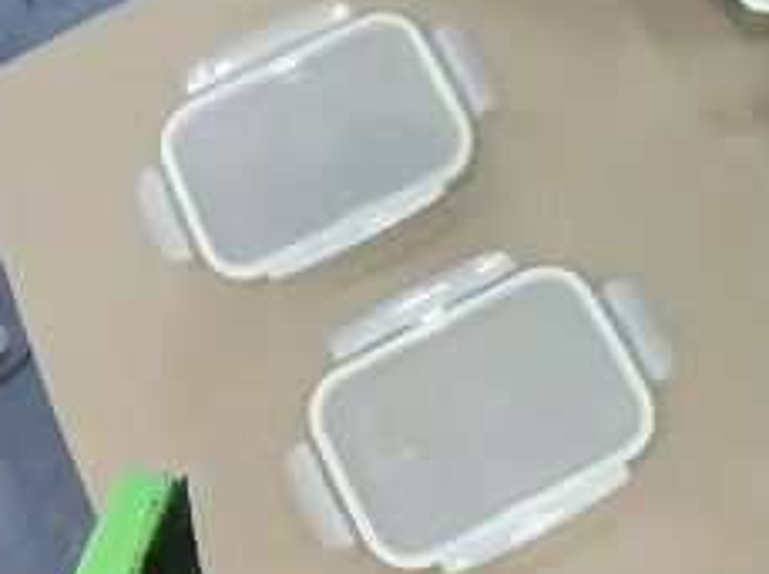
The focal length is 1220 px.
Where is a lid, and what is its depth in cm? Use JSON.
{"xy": [310, 146], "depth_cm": 76.7}
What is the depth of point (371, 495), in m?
0.699
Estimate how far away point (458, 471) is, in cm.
70.2
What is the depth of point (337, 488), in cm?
69.9
